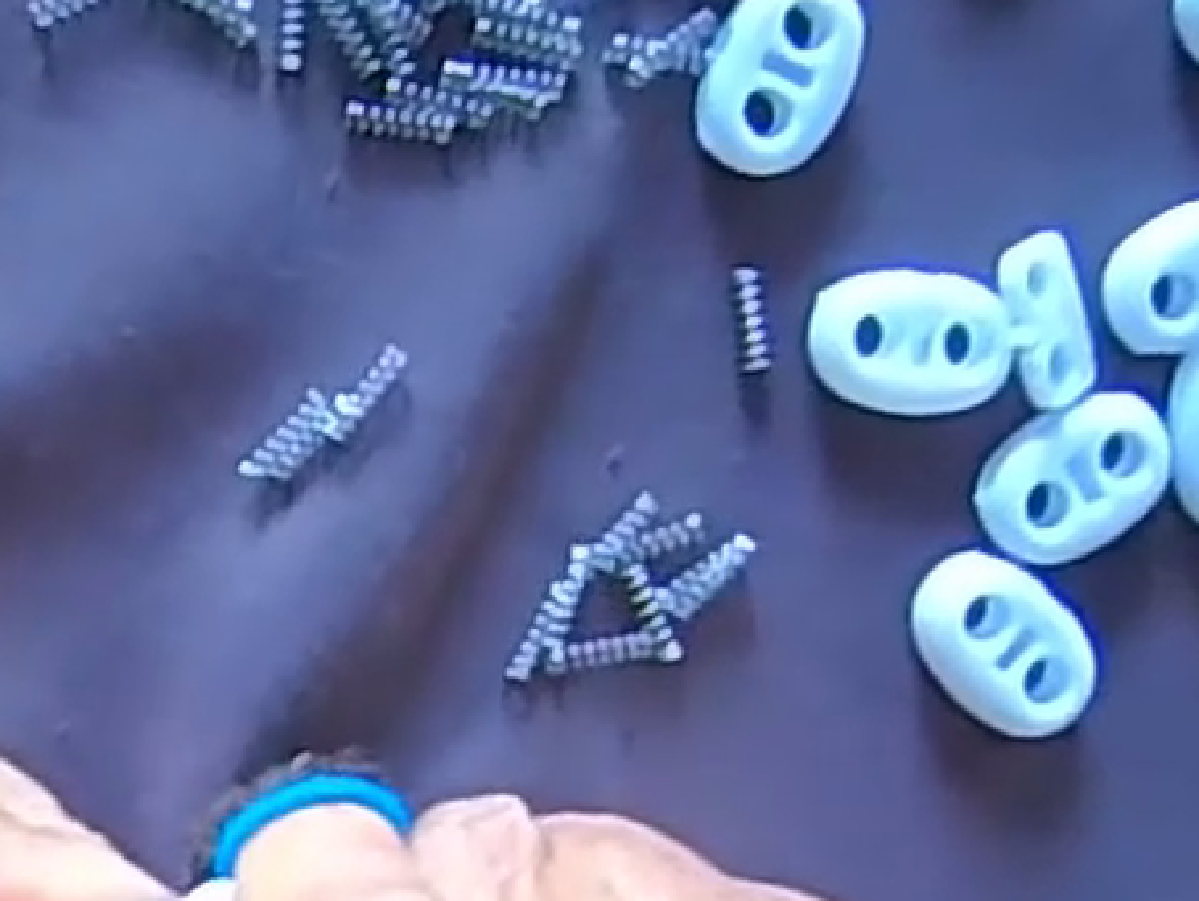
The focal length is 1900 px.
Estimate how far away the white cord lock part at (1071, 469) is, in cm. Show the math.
Endpoints: (983, 528), (1167, 429)
Actual size ≈ 2.3 cm
Apparent size = √((1167 − 983)² + (528 − 429)²) = 209 px
Depth = focal length × actual size ÷ apparent size = 1900 × 2.3 ÷ 209 = 20.9 cm
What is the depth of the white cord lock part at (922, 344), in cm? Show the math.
Endpoints: (806, 342), (1014, 342)
Actual size ≈ 2.3 cm
Apparent size = 1014 − 806 = 208 px
Depth = focal length × actual size ÷ apparent size = 1900 × 2.3 ÷ 208 = 21.0 cm
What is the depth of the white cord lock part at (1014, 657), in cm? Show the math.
Endpoints: (927, 571), (1077, 721)
Actual size ≈ 2.4 cm
Apparent size = √((1077 − 927)² + (721 − 571)²) = 212 px
Depth = focal length × actual size ÷ apparent size = 1900 × 2.4 ÷ 212 = 21.5 cm
